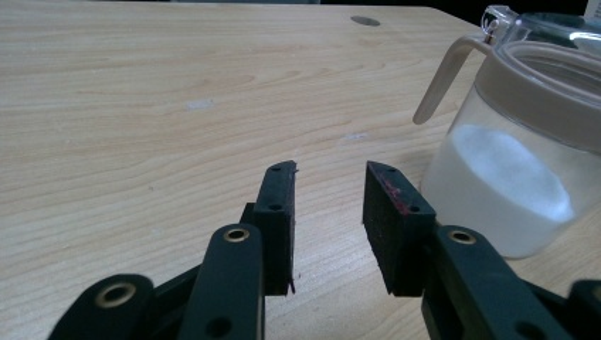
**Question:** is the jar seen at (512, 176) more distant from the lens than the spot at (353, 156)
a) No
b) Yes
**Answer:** a) No

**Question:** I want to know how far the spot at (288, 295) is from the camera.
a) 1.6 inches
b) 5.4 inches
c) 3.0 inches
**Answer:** b) 5.4 inches

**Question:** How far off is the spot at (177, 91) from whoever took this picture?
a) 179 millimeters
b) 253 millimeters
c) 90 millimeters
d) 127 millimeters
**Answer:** b) 253 millimeters

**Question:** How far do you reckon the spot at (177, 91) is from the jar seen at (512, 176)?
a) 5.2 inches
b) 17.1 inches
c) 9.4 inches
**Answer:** c) 9.4 inches

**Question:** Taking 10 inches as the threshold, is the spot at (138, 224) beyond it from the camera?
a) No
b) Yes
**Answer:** a) No

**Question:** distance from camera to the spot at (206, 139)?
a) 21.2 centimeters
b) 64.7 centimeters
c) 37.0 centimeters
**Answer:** a) 21.2 centimeters

